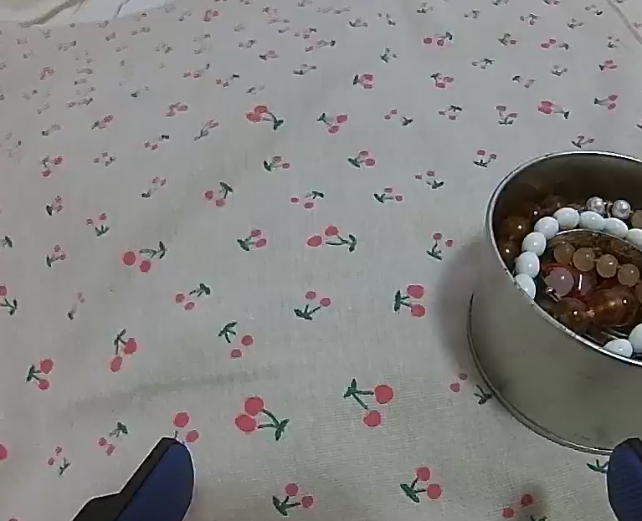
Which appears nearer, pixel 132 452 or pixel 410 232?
pixel 132 452

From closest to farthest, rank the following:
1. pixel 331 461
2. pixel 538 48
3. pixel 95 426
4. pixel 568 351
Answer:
pixel 568 351, pixel 331 461, pixel 95 426, pixel 538 48

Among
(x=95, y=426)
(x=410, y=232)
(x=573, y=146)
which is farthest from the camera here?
(x=573, y=146)

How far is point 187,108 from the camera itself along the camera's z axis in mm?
278

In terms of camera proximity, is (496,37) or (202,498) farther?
(496,37)

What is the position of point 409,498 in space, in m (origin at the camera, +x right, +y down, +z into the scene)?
(0.025, 0.070, 0.139)

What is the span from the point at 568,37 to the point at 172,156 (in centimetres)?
26.7

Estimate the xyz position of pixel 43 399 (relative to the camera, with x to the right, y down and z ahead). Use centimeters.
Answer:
(-11.3, 5.2, 18.0)

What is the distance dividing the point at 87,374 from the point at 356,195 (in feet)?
0.442

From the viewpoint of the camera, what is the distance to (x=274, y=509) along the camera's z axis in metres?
0.145

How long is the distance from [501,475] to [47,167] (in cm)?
26.6

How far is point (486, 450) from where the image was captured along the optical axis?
144mm

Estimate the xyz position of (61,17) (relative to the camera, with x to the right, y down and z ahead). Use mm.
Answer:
(-304, -278, 490)

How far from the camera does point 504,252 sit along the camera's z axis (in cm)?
16.1

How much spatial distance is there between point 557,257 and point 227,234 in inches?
5.16

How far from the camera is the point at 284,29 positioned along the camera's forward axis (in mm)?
337

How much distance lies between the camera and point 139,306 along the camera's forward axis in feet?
0.648

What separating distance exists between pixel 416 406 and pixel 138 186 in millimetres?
166

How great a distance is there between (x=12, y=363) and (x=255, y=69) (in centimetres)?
21.0

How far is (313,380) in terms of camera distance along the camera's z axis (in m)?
0.166

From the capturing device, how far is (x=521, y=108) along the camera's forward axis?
26.1 cm

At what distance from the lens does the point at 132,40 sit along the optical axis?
0.383 m

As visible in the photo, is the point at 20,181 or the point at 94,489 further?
the point at 20,181
